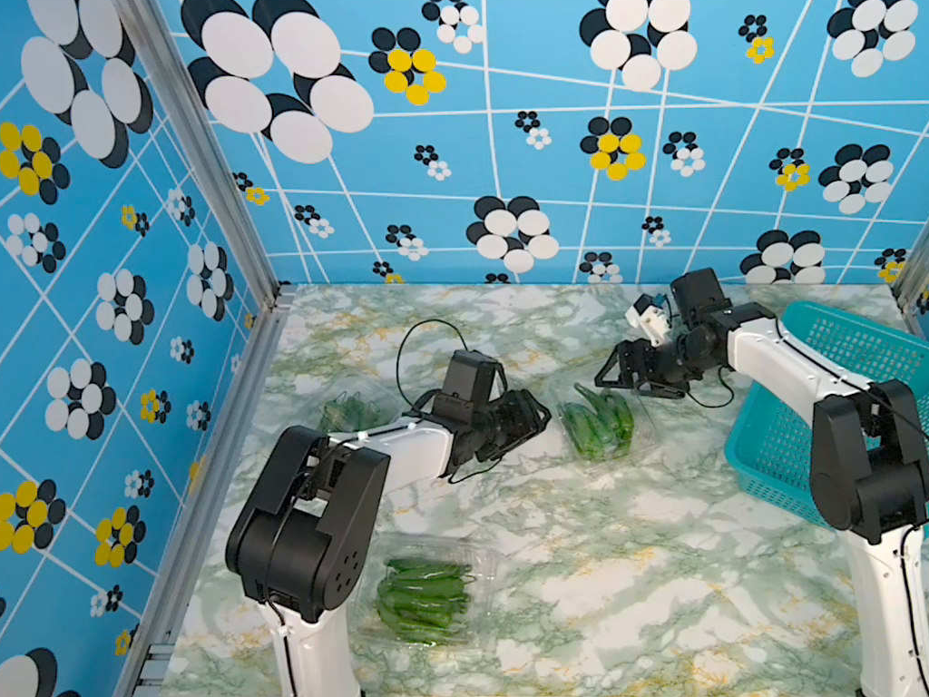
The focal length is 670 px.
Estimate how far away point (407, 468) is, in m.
0.65
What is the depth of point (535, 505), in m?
0.96
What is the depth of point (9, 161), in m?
0.68
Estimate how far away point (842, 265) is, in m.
1.23
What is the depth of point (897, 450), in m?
0.63
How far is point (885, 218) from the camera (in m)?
1.15
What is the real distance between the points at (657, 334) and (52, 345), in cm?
74.7
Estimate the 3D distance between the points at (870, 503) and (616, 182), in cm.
66.8
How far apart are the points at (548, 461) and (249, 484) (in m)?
0.44
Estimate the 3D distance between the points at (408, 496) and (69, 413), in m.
0.43
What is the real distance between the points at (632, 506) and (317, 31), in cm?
79.0
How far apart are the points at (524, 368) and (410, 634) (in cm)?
45.6
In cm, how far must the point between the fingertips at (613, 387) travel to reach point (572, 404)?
7.2
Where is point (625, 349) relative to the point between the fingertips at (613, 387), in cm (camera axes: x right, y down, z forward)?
0.8, -5.8, -8.2
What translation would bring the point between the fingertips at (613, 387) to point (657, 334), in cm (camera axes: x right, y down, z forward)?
5.7, -8.0, -5.3
